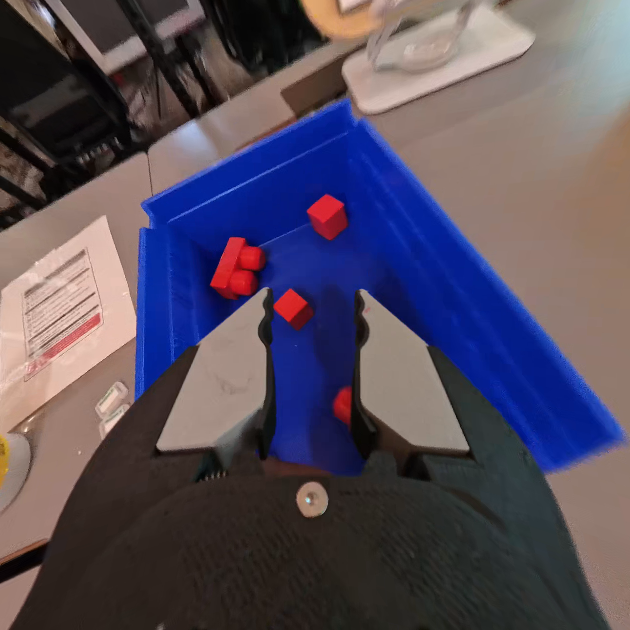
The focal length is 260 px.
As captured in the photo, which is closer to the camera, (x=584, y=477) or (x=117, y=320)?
(x=584, y=477)

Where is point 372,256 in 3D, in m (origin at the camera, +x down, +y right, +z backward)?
(-0.060, 0.060, -0.274)

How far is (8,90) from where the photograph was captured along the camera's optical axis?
4.250 ft

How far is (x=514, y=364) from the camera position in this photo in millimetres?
137

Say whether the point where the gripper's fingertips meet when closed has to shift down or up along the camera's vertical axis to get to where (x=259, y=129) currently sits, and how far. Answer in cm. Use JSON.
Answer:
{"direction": "up", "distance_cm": 29.1}

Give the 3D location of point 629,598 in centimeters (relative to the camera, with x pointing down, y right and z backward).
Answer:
(15.5, 17.2, -14.4)

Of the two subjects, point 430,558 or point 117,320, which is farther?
point 117,320

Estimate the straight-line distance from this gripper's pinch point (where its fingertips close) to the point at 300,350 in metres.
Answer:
0.115

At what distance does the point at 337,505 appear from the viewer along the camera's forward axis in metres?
0.049

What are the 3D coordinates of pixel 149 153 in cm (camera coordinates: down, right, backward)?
(-30.9, -31.8, -50.6)

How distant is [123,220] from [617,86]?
2.161 ft

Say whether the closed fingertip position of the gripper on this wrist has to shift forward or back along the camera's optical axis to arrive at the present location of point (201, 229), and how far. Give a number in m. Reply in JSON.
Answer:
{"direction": "forward", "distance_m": 0.133}

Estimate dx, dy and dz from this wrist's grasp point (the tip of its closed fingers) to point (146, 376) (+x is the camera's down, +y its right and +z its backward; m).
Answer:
(0.054, -0.109, -0.019)

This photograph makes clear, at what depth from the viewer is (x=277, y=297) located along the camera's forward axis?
287 mm

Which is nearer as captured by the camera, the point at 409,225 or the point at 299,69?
the point at 409,225

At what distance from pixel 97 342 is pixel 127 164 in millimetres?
379

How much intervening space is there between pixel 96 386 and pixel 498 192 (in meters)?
0.489

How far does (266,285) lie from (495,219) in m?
0.240

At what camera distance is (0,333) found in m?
0.403

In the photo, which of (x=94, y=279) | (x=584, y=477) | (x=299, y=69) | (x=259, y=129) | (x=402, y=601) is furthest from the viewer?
(x=299, y=69)

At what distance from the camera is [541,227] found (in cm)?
24.0

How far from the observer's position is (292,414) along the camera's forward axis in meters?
0.233

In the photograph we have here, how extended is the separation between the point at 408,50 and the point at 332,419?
0.527 meters

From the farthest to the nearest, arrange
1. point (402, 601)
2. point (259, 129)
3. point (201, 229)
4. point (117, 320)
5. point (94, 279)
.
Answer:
point (259, 129) → point (94, 279) → point (117, 320) → point (201, 229) → point (402, 601)

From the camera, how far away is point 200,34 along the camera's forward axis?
2711mm

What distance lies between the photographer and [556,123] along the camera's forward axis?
0.922 feet

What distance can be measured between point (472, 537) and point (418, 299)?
19.6cm
